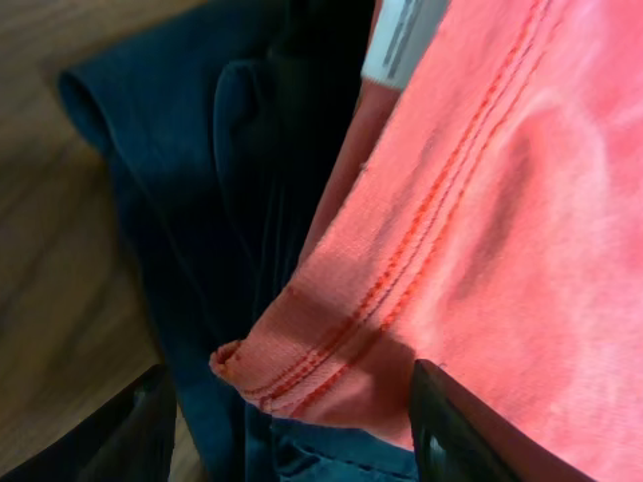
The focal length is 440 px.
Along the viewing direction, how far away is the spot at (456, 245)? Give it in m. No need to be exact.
0.10 m
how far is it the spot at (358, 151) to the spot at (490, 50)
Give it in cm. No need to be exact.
3 cm
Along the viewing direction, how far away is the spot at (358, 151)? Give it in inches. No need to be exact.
4 in
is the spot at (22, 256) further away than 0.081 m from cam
yes
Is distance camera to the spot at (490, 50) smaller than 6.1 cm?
no
